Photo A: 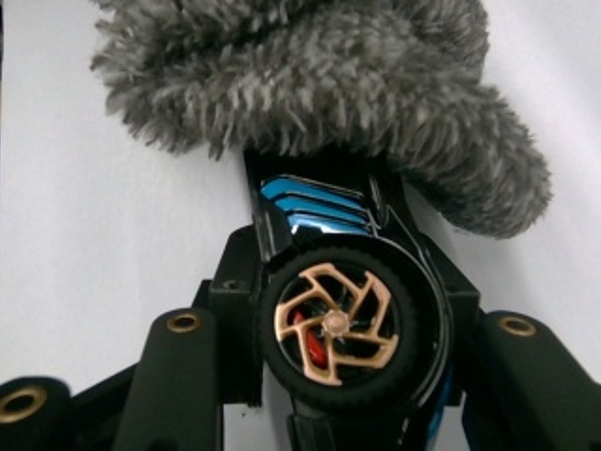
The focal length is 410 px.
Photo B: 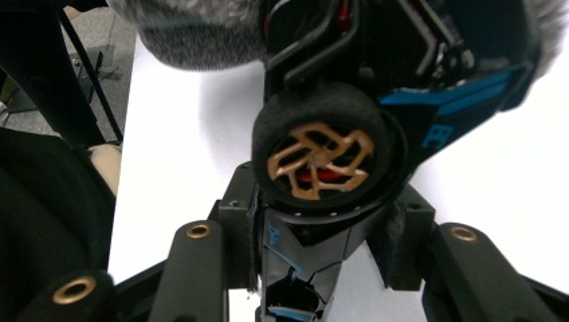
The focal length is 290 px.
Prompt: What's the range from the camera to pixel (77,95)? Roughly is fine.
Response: Roughly 41 cm from the viewpoint.

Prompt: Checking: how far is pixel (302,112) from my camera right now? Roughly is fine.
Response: It's roughly 5 cm from the lens.

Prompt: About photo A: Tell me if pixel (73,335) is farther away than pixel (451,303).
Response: Yes.

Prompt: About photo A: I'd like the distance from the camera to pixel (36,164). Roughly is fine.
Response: Looks like 15 cm.

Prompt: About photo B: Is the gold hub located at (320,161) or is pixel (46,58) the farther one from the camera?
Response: That would be pixel (46,58).

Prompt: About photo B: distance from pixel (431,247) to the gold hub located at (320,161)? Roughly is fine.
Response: It's about 4 cm.

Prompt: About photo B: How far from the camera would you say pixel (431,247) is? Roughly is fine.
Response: It's roughly 7 cm from the lens.

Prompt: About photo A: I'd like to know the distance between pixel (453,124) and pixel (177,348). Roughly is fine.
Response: Close to 6 cm.

